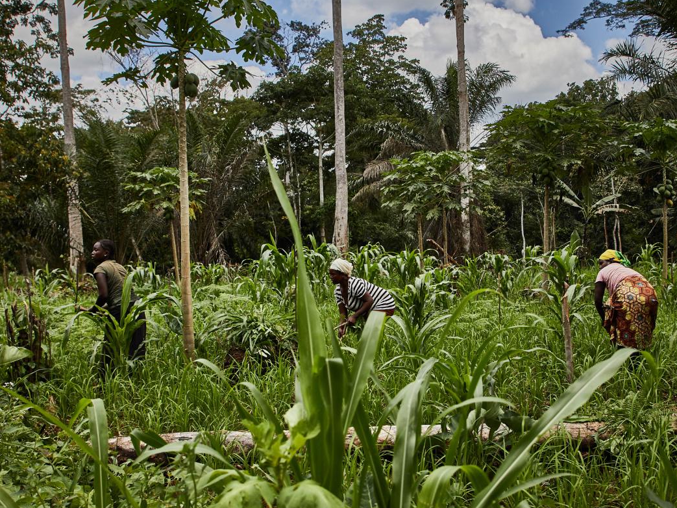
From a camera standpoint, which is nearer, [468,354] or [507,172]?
[468,354]

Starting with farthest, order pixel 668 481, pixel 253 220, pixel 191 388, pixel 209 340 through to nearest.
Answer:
1. pixel 253 220
2. pixel 209 340
3. pixel 191 388
4. pixel 668 481

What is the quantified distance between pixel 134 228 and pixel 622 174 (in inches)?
426

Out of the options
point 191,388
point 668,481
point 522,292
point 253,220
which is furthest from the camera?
point 253,220

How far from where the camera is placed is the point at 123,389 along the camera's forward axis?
337cm

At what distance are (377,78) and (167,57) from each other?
2142 centimetres

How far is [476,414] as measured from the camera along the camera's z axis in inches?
75.5

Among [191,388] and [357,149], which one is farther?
[357,149]

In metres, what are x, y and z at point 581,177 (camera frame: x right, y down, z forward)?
(3.69, -1.16, 8.00)

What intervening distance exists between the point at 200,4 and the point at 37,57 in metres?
12.8

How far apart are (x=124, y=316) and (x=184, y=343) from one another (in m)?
0.47

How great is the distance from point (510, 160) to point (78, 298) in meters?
5.97

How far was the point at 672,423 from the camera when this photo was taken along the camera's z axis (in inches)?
108

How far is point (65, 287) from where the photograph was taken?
8.43m

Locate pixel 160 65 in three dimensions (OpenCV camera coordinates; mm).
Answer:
(-1264, -1338, 3634)

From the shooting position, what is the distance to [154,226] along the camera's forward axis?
1417cm

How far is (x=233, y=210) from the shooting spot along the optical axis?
17.2 m

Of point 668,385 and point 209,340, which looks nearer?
point 668,385

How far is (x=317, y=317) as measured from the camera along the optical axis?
1.28m

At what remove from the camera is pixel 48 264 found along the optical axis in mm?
12759

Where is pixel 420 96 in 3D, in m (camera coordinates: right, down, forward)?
(3.70, -7.16, 23.70)

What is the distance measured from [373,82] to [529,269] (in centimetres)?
1819

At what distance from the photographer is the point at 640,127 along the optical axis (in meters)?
6.90
